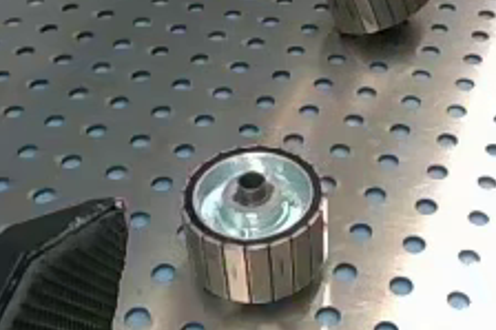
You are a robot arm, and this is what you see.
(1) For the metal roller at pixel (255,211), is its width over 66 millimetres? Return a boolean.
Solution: false
